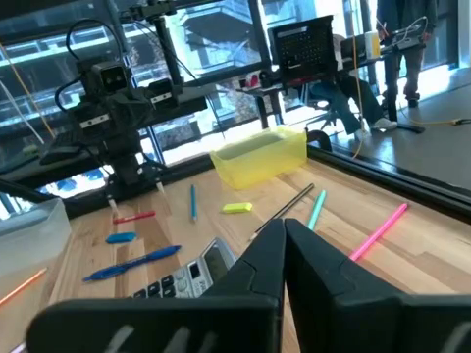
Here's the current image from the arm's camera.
**Question:** Where do I need to move, side to side and up and down, to be pointing at the blue pen seen at (x=116, y=270)? Use cm. Roughly is fine.
**Answer:** left: 21 cm and down: 23 cm

**Question:** How much left-right adjustment before the fingers are lined up with the blue pencil seen at (x=323, y=194)? Use cm. Roughly is fine.
**Answer:** right: 10 cm

**Question:** Looking at this photo, what's the depth of the blue pencil seen at (x=323, y=194)? Use cm. Roughly is fine.
**Answer:** 51 cm

